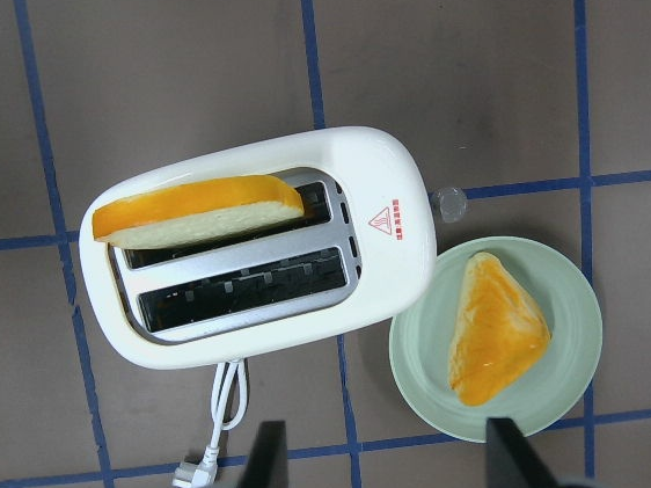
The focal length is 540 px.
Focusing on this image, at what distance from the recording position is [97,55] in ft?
1.55

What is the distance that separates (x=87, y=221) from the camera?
338 millimetres

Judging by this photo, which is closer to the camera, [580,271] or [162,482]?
[580,271]

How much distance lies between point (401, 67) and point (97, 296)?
12.25 inches

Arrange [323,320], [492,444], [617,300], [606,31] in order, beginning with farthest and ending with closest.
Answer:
[617,300] > [606,31] > [323,320] > [492,444]

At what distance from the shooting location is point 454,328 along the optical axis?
508 mm

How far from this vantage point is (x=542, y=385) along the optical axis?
0.52 m

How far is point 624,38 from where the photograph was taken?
1.541 ft

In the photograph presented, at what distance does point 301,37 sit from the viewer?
0.47 metres

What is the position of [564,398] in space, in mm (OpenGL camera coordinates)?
(231, -149, -510)

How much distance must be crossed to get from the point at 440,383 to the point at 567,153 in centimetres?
24.5

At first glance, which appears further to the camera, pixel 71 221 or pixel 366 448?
pixel 366 448

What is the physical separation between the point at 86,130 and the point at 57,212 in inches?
3.13

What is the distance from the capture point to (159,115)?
482 mm

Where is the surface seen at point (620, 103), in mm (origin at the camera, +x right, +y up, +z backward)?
(266, 127, -479)

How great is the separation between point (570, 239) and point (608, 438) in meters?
0.21

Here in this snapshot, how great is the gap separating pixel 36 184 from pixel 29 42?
0.12 metres

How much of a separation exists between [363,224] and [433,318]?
8.23 inches

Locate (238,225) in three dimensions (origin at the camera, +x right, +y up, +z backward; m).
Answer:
(-0.050, 0.011, -0.311)

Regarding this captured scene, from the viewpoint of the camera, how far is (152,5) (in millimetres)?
467

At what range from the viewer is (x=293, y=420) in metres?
0.53

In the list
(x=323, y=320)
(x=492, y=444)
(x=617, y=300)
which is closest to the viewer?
(x=492, y=444)

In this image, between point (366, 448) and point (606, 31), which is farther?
point (366, 448)
